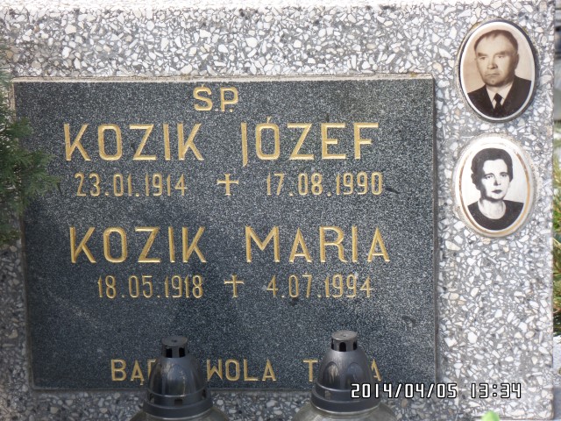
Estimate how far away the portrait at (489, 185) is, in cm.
264.4
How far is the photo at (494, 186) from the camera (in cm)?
264.4
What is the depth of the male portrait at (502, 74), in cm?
260.3
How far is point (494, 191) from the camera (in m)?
2.638
